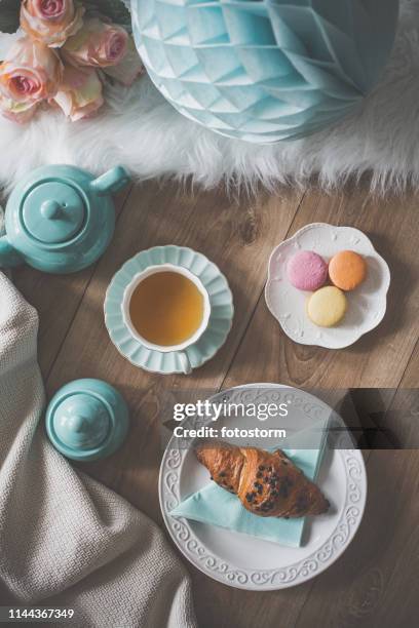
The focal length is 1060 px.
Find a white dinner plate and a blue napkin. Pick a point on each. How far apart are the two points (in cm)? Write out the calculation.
White dinner plate: pixel (252, 550), depth ≈ 133.2 cm
Blue napkin: pixel (240, 516), depth ≈ 132.2 cm
Offset across the image ≈ 4.7 cm
Depth offset = 133.2 - 132.2 = 1.0 cm
Distance = sqrt(offset across the image^2 + depth offset^2) = sqrt(4.7^2 + 1.0^2) = 4.8 cm
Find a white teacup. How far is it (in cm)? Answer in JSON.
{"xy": [163, 347], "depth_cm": 130.3}
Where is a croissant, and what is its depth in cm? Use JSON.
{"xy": [262, 480], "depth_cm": 128.6}
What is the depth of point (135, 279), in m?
1.304
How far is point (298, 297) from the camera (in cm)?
133.8
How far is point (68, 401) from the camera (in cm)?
129.6
